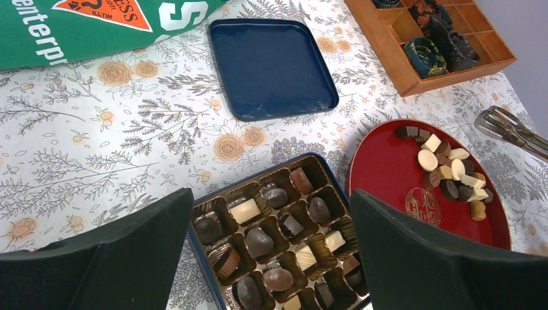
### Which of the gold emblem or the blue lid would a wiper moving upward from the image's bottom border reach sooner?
The gold emblem.

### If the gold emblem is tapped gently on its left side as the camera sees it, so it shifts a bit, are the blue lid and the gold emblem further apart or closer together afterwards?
Further apart.

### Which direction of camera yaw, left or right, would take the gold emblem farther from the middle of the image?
Left.

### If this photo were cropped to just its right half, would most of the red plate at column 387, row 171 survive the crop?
Yes.

